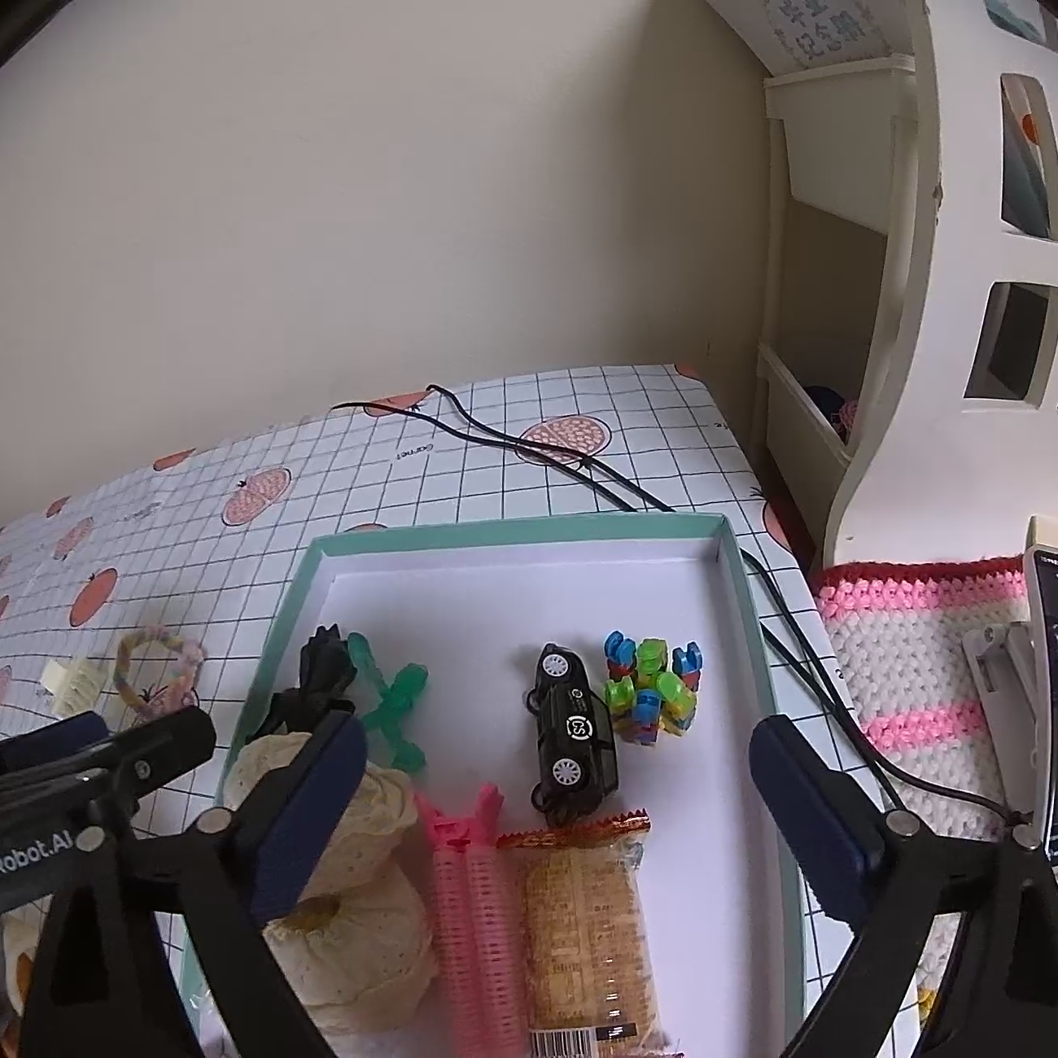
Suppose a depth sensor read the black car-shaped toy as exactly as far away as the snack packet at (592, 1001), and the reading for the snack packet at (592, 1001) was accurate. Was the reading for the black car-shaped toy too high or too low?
Too low.
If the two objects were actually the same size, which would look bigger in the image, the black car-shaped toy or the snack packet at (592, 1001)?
The snack packet.
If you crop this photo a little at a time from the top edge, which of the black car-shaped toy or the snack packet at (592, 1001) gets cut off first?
The black car-shaped toy.
